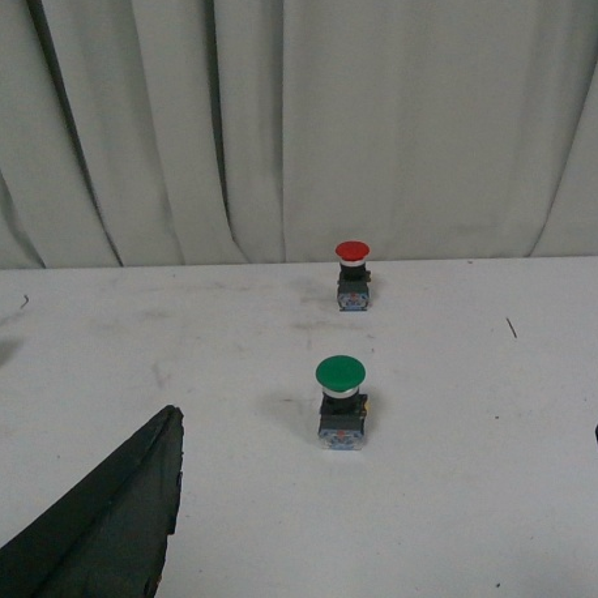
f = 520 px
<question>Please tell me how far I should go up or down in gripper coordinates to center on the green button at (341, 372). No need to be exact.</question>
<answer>down 7 in</answer>
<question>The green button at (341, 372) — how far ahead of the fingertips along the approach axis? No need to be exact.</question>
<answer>9 in</answer>
